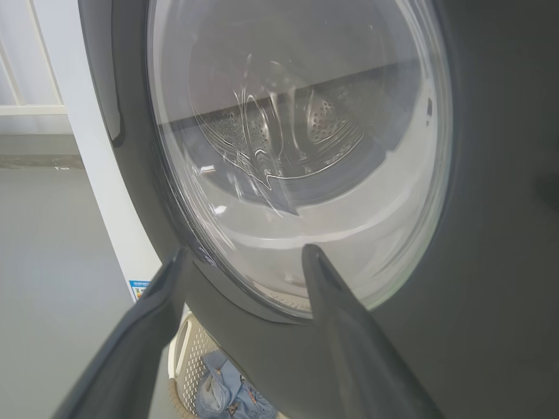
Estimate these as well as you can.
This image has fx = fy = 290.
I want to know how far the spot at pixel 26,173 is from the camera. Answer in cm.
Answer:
102.8 centimetres.
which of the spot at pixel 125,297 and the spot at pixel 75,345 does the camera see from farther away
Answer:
The spot at pixel 125,297.
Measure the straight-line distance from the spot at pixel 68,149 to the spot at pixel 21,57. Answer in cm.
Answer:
34.3 centimetres.
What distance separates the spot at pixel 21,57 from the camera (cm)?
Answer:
87.8 centimetres.
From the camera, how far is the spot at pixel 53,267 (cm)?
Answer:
69.1 centimetres.
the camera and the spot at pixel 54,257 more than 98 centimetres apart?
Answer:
No.
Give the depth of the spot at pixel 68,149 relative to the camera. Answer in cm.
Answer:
104.0 centimetres.
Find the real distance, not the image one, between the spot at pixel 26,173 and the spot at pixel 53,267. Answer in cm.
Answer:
60.5 centimetres.
